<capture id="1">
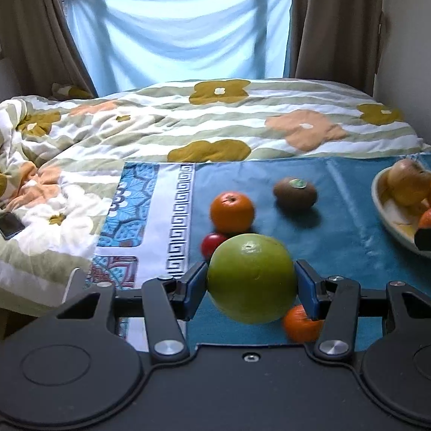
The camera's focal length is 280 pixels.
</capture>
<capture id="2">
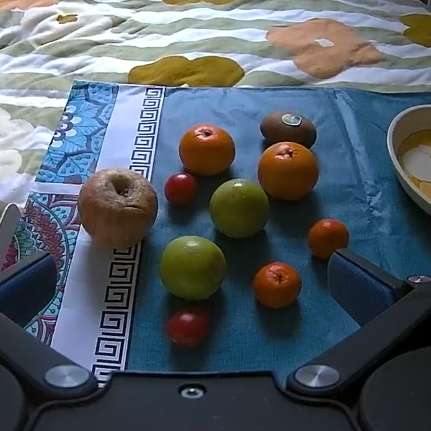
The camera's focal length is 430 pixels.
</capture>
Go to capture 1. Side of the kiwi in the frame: right.
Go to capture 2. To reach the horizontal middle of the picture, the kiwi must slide left.
